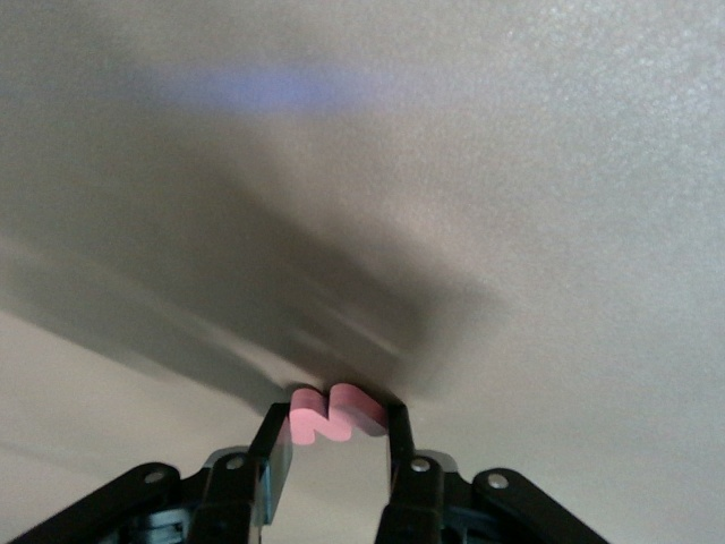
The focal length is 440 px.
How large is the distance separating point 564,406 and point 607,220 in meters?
0.072

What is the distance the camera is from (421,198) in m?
0.099

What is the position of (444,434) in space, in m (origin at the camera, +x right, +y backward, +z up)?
(0.029, -0.160, -0.058)

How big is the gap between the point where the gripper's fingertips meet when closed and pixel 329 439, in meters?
0.008

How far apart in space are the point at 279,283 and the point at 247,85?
0.052 meters

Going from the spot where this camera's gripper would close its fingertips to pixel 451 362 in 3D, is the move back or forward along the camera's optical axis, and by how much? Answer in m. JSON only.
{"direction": "back", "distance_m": 0.030}

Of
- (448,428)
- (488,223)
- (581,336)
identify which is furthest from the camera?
(448,428)

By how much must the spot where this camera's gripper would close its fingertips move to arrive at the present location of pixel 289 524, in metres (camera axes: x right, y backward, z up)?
(-0.029, -0.061, -0.066)

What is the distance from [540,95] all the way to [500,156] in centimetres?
1.4

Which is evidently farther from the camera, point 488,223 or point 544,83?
point 488,223

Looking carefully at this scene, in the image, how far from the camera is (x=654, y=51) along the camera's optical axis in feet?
0.252

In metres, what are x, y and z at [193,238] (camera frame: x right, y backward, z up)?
(-0.044, -0.112, 0.010)

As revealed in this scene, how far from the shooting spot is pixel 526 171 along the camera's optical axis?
93mm

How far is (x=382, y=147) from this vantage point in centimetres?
9.3

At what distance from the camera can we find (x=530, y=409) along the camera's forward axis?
14.6cm

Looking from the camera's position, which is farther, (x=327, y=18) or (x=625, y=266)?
(x=625, y=266)

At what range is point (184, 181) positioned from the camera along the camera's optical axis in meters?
0.102

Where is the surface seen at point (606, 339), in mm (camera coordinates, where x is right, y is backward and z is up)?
(68, -123, -18)

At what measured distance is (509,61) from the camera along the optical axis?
0.262ft

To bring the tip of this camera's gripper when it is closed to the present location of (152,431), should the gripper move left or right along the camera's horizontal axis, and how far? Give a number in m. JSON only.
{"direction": "left", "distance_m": 0.076}

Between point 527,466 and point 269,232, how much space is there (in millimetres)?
135

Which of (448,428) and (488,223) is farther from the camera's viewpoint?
(448,428)

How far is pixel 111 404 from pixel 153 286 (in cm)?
7.2

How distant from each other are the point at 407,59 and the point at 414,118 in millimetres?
11

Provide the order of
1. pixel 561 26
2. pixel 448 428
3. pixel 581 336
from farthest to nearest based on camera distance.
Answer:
pixel 448 428, pixel 581 336, pixel 561 26

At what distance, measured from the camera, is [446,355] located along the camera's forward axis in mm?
132

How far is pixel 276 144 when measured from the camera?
0.308ft
